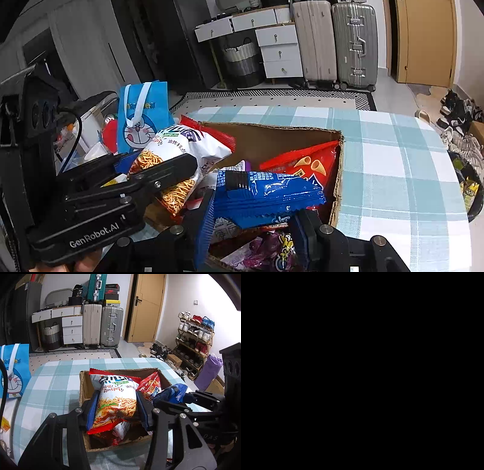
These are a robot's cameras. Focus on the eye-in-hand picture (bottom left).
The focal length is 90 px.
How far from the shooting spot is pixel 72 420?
6.9 cm

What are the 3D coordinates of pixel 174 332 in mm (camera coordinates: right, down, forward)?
(1438, -907, 1914)

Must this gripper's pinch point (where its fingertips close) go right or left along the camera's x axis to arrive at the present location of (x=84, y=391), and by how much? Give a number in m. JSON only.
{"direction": "left", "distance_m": 0.085}

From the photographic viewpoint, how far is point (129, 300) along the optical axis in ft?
5.917

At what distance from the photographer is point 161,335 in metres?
2.403

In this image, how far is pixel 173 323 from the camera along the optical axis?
187.8cm

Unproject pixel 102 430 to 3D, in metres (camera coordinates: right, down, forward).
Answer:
(-0.019, 0.077, 0.095)

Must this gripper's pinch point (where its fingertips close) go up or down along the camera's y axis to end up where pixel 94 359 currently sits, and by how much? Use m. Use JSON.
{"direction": "up", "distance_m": 0.086}

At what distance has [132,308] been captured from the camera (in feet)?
5.959

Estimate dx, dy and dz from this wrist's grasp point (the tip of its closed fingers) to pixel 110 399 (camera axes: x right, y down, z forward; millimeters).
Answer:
(-9, 4, -20)

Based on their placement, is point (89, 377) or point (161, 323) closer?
point (89, 377)

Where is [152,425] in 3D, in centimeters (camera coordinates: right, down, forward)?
(2.9, 4.8, 6.4)

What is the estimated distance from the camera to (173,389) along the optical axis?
0.458ft

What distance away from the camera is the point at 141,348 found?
6.906ft

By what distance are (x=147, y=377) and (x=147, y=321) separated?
2368mm

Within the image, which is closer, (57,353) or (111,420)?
(111,420)

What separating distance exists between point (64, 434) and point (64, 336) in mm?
1807

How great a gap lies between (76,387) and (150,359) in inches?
18.58

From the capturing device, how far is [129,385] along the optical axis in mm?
133

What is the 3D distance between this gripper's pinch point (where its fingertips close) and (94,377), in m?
0.053

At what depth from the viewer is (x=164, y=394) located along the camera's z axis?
148 mm

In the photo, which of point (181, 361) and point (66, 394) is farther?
point (181, 361)

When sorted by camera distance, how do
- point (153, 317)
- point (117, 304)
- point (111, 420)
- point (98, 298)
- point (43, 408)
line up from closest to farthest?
point (111, 420) < point (43, 408) < point (98, 298) < point (117, 304) < point (153, 317)

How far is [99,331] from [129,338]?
0.902 meters

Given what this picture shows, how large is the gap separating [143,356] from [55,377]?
156.1cm

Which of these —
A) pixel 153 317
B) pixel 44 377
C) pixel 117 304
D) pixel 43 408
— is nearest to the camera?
pixel 43 408

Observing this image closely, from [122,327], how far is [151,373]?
7.311 feet
